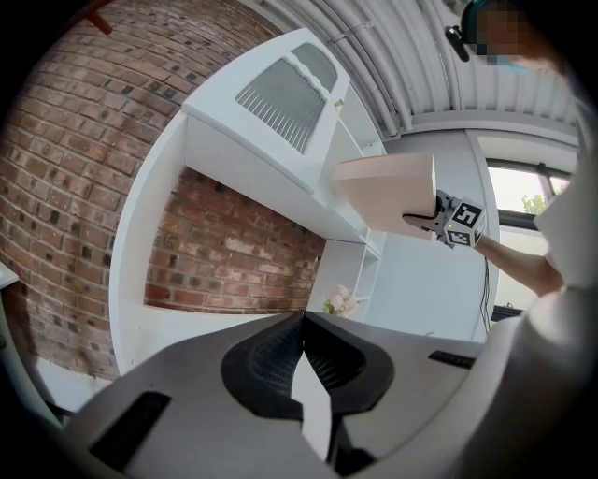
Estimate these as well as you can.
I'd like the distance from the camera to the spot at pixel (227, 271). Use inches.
Approx. 19.8 inches
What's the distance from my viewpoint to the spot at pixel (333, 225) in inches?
Approx. 20.1 inches
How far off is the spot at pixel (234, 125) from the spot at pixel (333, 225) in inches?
Approx. 16.6 inches
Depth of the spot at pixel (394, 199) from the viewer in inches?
Approx. 11.3 inches
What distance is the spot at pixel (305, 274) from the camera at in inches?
Approx. 31.8 inches
